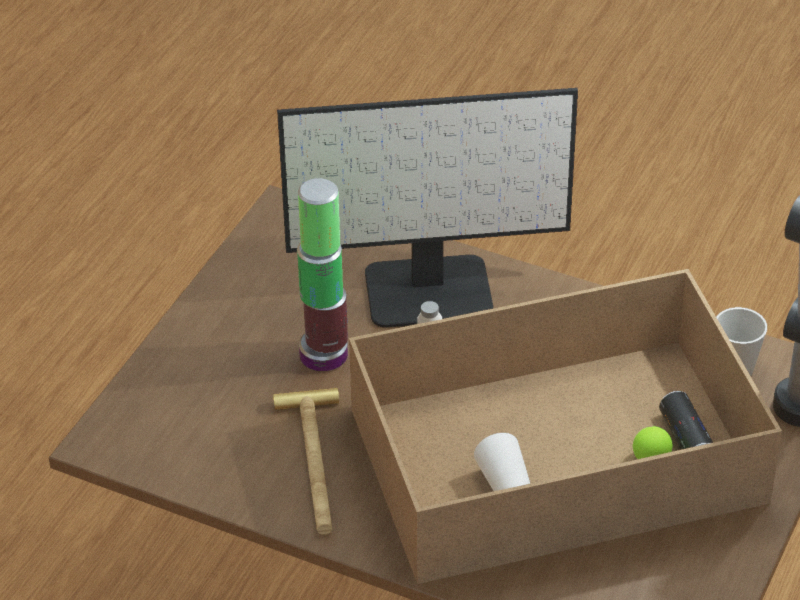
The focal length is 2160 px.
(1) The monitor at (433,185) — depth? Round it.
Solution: The depth is 3.7 m.
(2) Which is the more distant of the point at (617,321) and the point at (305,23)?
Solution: The point at (305,23) lies farther out.
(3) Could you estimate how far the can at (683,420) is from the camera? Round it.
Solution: Approximately 3.6 m.
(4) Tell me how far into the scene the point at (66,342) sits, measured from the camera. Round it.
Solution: The camera is 4.9 m from the point at (66,342).
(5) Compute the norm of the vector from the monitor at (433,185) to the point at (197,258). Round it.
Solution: Just about 1.5 m.
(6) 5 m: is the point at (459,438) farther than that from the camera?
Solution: no
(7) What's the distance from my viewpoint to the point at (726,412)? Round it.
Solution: The point at (726,412) sits about 3.6 m away.
